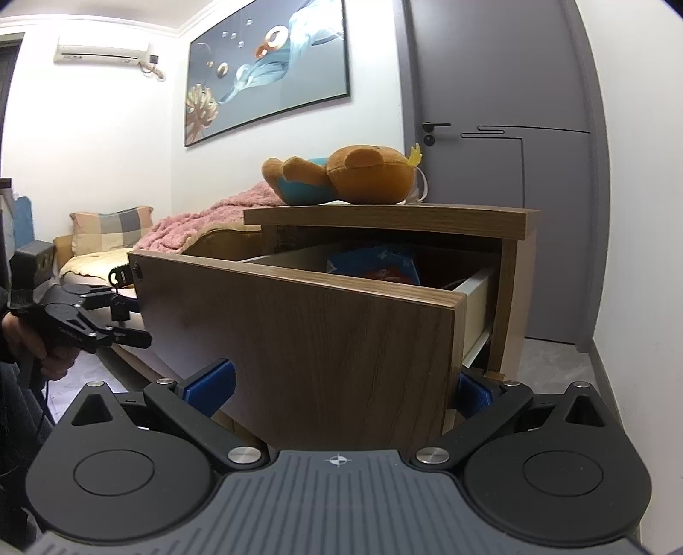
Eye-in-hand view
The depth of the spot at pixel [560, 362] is 109.0 cm.
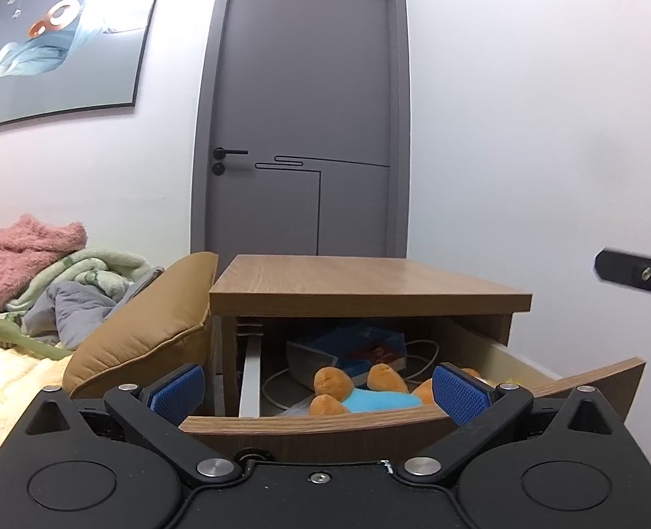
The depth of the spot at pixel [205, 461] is 6.0 cm.
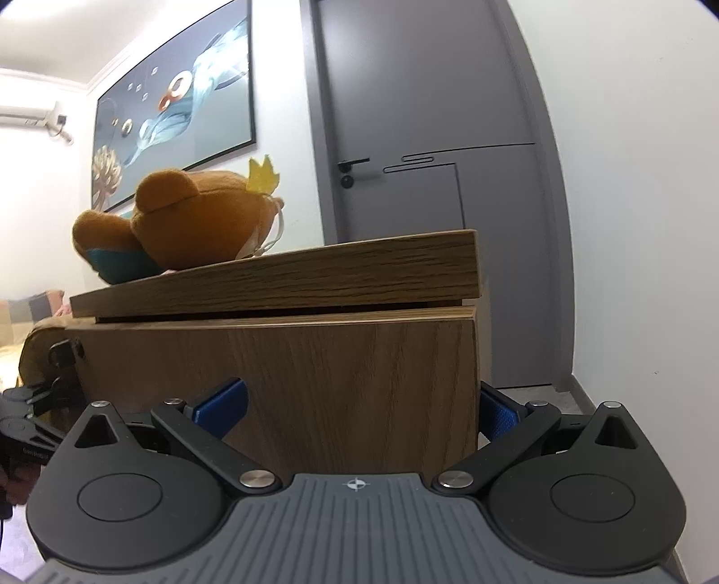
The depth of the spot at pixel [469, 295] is 12.4 cm.
